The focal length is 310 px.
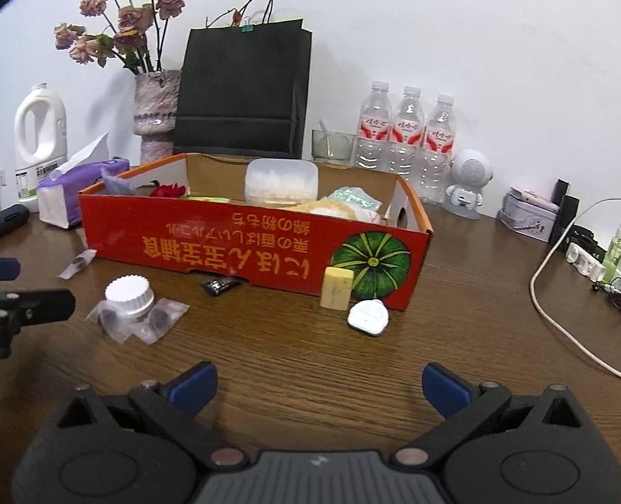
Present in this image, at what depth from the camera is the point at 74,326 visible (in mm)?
186

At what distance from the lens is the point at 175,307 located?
0.701 feet

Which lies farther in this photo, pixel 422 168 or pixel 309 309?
pixel 422 168

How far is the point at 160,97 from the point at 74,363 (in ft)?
1.987

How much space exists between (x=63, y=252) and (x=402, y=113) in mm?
593

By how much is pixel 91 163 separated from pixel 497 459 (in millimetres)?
526

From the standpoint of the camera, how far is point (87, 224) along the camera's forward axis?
259mm

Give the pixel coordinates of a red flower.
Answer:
(168,191)

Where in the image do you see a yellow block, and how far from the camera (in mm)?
(337, 288), 231 mm

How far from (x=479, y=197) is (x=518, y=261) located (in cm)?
20.9

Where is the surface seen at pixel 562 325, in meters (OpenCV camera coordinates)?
(0.270, 0.069, 0.251)

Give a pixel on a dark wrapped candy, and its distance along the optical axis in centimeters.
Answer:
(220, 284), 24.5 centimeters

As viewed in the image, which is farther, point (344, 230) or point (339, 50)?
point (339, 50)

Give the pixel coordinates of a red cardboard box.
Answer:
(252, 248)

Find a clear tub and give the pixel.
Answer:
[282,182]

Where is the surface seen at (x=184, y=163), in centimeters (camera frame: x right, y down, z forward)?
(-19.5, -14.1, 45.0)

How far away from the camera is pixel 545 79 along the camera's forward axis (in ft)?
1.482

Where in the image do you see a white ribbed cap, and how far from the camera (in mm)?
(127,298), 203 mm

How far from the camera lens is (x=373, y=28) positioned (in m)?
0.518

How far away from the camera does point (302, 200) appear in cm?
27.7

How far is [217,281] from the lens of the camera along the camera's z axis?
0.246m

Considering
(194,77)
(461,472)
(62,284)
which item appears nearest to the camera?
(461,472)

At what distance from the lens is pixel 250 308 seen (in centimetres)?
23.2
